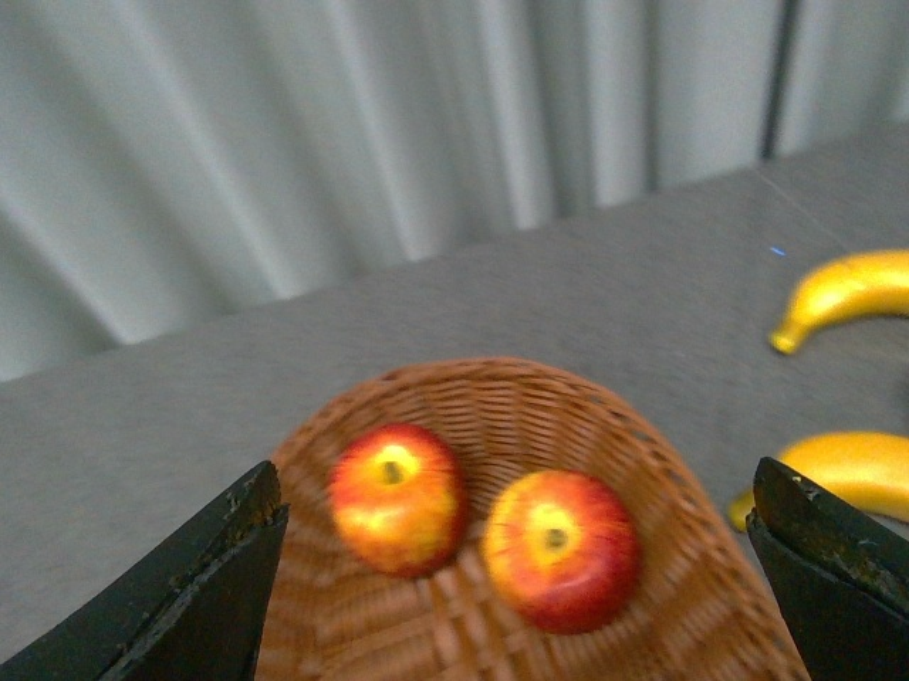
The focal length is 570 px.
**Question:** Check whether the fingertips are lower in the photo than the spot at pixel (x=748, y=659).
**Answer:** No

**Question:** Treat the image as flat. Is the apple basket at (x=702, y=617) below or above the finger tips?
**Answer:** Below

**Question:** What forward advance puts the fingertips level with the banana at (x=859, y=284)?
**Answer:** 25.7 cm

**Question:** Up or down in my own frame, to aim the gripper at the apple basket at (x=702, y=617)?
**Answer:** Down

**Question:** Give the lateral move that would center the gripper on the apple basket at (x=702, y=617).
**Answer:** Right 9.4 cm

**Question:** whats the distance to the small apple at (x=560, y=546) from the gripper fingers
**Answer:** 15.5 cm

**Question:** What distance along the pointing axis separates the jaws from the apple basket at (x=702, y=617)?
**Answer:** 6.9 cm

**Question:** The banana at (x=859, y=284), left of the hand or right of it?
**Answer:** Right

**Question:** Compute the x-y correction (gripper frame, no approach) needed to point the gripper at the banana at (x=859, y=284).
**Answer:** Right 25.4 cm, down 7.6 cm

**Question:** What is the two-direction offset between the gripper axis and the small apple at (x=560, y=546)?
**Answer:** Right 3.6 cm, down 12.3 cm

